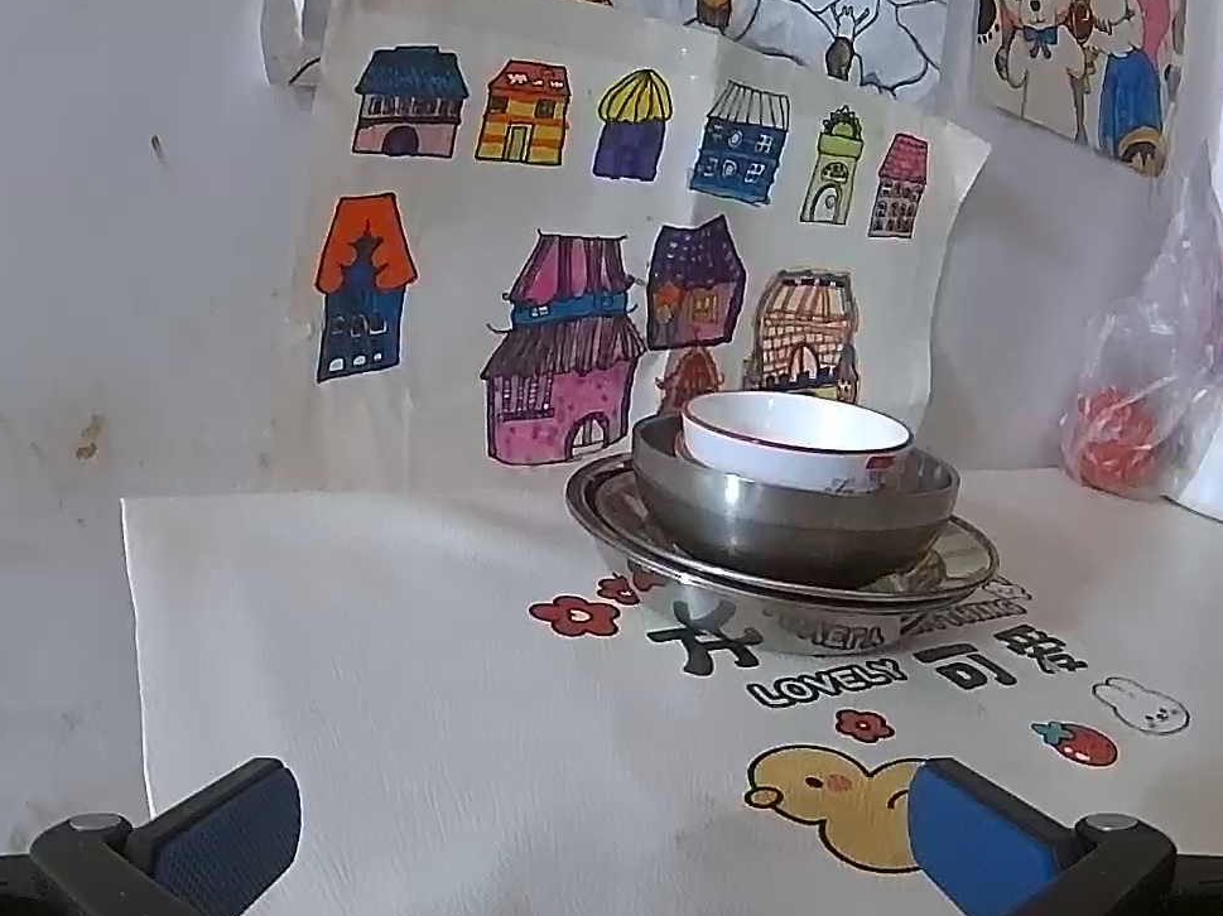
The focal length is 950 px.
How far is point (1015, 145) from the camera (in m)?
0.523
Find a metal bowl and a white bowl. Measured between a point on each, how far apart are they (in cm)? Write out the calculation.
Metal bowl: pixel (779, 533), depth ≈ 31.3 cm
White bowl: pixel (814, 459), depth ≈ 31.4 cm
Gap in the image plane ≈ 2.8 cm
Depth gap = 31.4 - 31.3 = 0.1 cm
Total distance = √(gap in the image plane² + depth gap²) = √(2.8² + 0.1²) = 2.8 cm
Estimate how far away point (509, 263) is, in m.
0.409
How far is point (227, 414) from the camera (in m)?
0.377
